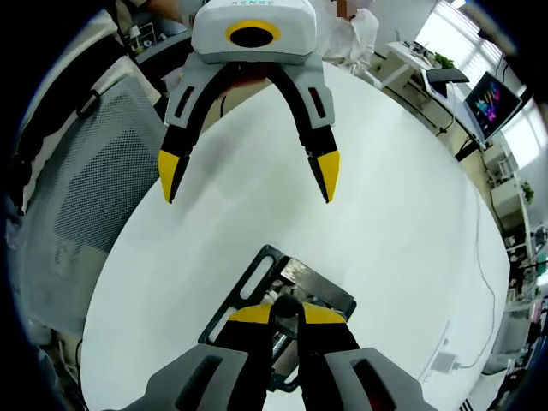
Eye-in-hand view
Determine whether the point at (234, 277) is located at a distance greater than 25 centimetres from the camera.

no

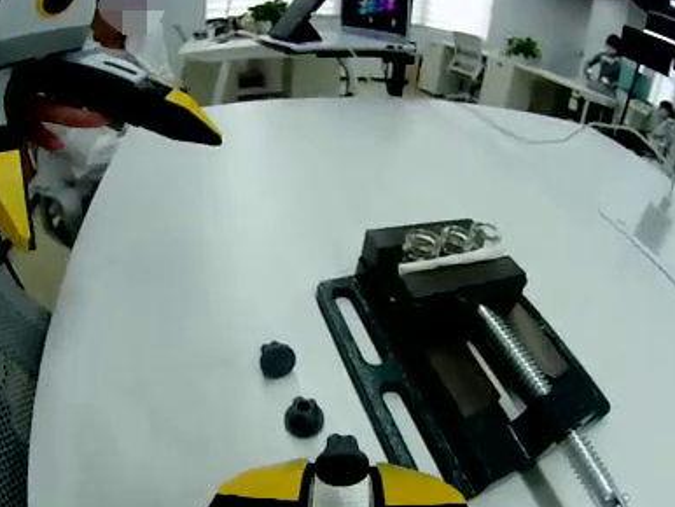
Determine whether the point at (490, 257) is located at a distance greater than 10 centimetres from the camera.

yes

